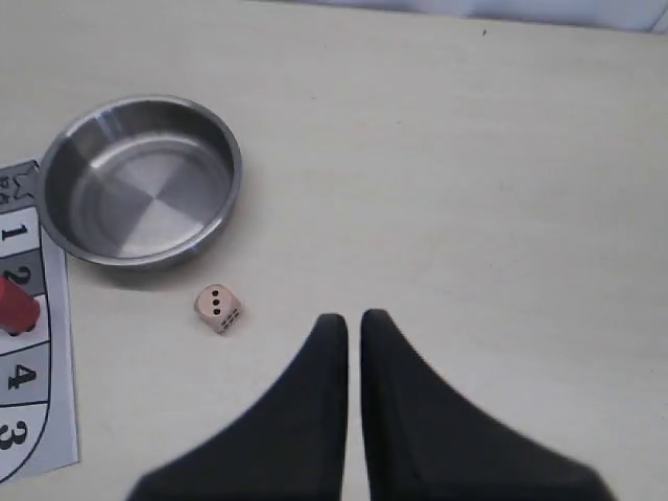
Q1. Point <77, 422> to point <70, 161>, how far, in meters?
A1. 0.233 meters

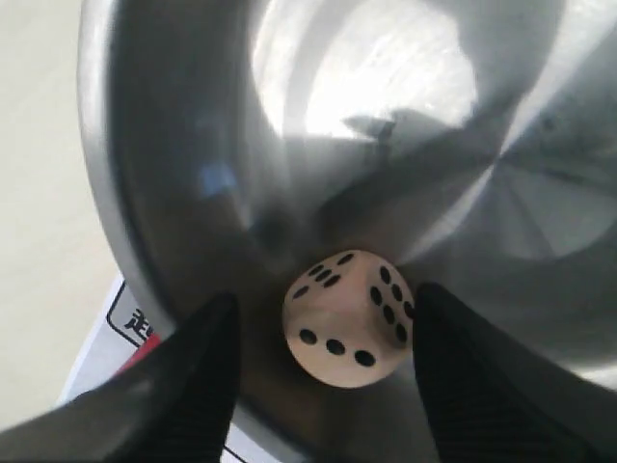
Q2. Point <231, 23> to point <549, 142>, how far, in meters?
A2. 0.084 meters

